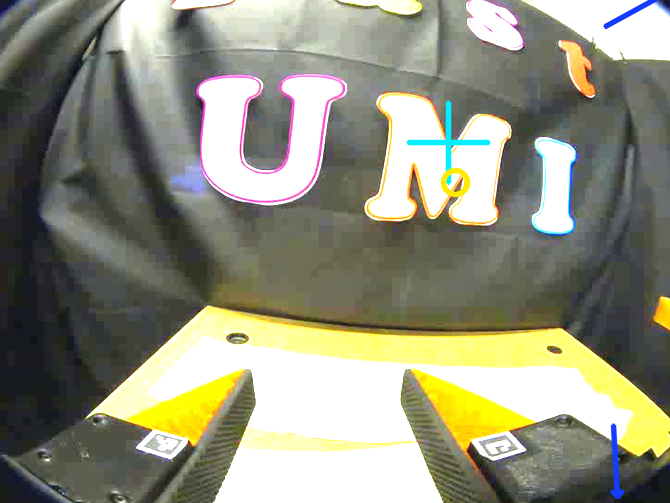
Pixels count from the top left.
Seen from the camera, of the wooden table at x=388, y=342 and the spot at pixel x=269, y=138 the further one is the wooden table at x=388, y=342.
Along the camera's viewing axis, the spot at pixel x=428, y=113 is 53.7 cm out.
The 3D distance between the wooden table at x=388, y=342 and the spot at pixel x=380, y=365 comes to 11.1 cm.
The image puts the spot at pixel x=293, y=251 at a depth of 64.6 cm.
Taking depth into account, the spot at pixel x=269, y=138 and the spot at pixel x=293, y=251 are 28.1 cm apart.
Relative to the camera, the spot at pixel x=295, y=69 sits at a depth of 51.0 cm.
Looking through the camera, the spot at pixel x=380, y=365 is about 55.7 cm away.
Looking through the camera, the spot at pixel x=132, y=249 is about 61.6 cm away.
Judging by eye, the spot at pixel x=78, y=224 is 53.6 cm from the camera.
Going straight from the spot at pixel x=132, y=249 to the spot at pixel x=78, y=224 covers 17.9 cm.
